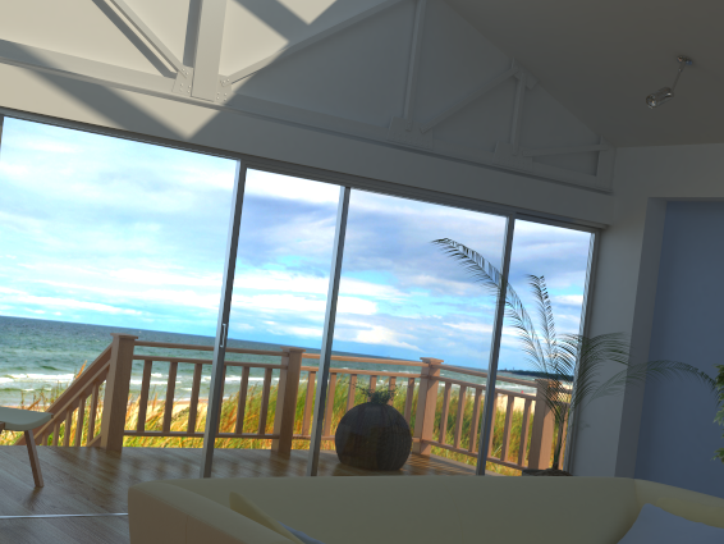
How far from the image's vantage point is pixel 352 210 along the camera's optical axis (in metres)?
6.78

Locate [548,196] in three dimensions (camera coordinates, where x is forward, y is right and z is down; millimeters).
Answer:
(7572, 1249, -506)

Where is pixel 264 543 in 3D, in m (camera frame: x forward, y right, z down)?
(2.99, -0.26, 0.71)

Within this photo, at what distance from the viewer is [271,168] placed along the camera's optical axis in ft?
21.1

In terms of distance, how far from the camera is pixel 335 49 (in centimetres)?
669

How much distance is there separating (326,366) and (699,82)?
9.11 feet

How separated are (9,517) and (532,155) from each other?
395 cm

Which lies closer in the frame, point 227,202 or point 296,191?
point 296,191

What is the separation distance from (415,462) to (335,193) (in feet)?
5.87

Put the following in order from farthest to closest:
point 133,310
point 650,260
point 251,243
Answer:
point 133,310
point 650,260
point 251,243

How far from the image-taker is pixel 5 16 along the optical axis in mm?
5632

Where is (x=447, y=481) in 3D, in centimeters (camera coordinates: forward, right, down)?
(429, 32, 80)

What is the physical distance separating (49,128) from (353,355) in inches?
264

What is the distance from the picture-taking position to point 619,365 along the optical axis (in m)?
7.73

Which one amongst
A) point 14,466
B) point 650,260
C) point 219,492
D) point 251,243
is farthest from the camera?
point 650,260

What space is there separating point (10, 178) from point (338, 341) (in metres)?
6.63

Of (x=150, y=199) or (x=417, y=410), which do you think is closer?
(x=417, y=410)

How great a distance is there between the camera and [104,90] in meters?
5.82

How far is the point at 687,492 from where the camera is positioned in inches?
184

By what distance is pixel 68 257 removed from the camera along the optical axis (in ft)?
40.9

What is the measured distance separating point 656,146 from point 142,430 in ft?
13.7

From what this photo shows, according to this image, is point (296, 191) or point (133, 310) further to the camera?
point (133, 310)

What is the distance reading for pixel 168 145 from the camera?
6.07 m
